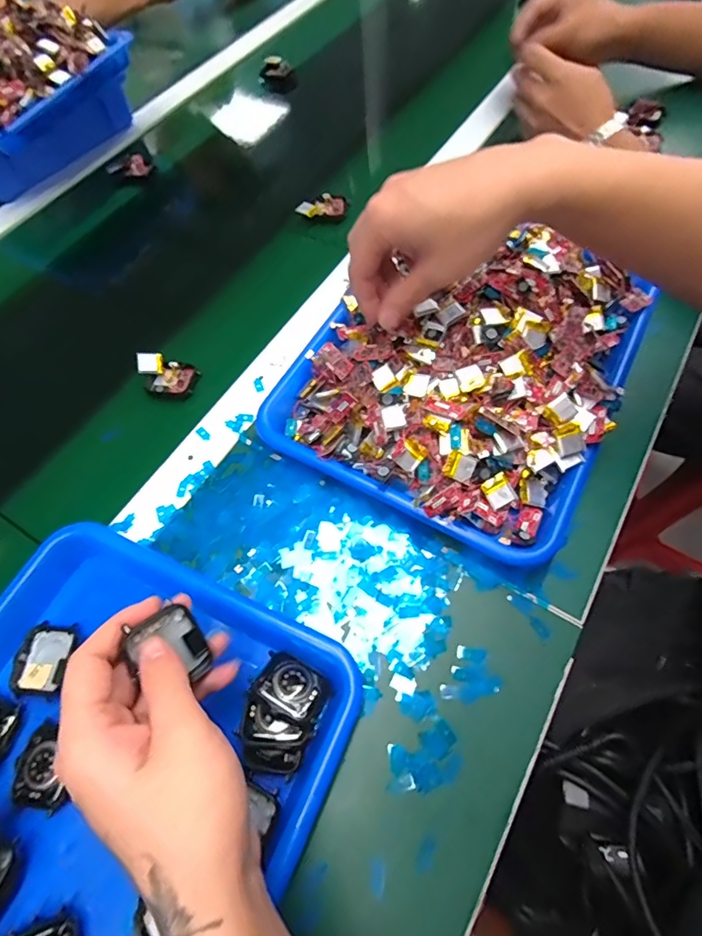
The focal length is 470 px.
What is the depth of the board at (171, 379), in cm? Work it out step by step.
Edges: (135, 356), (198, 379)
Actual size ≈ 6.2 cm
Size in pixels = √((198 − 135)² + (379 − 356)²) = 67 px
Distance from the camera = focal length × actual size ÷ size in pixels = 470 × 6.2 ÷ 67 = 43.5 cm
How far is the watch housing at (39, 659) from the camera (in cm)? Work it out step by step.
Edges: (48, 624), (19, 695)
Actual size ≈ 5.3 cm
Size in pixels = √((48 − 19)² + (695 − 624)²) = 77 px
Distance from the camera = focal length × actual size ÷ size in pixels = 470 × 5.3 ÷ 77 = 32.4 cm
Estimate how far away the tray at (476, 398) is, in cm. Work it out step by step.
Edges: (266, 397), (561, 545)
Actual size ≈ 27.4 cm
Size in pixels = √((561 − 266)² + (545 − 397)²) = 330 px
Distance from the camera = focal length × actual size ÷ size in pixels = 470 × 27.4 ÷ 330 = 39.0 cm
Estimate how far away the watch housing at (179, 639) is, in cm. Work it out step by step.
Edges: (120, 652), (212, 652)
Actual size ≈ 4.9 cm
Size in pixels = 212 − 120 = 92 px
Distance from the camera = focal length × actual size ÷ size in pixels = 470 × 4.9 ÷ 92 = 25.0 cm
